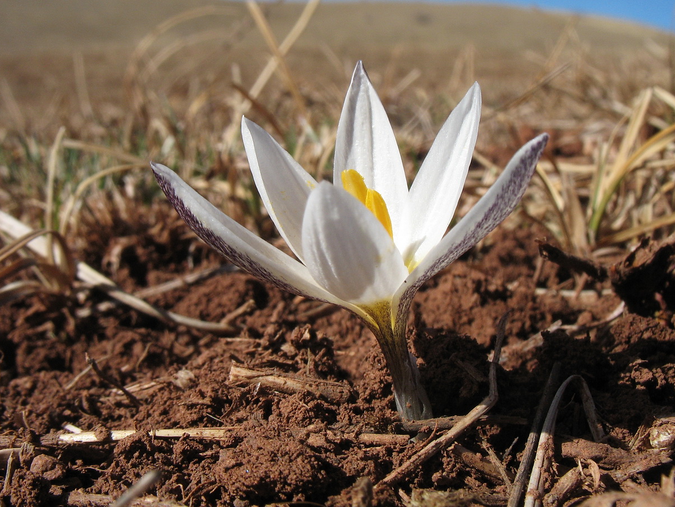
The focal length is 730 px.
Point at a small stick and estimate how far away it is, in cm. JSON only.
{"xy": [460, 424], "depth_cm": 11.2}
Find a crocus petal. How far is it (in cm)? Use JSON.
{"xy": [238, 239], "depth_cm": 10.2}
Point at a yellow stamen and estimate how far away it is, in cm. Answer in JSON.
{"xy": [367, 197], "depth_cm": 11.5}
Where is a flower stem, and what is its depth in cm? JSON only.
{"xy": [404, 378], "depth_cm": 11.5}
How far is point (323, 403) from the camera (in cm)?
12.1
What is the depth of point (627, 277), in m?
0.141
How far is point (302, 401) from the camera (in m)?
0.122
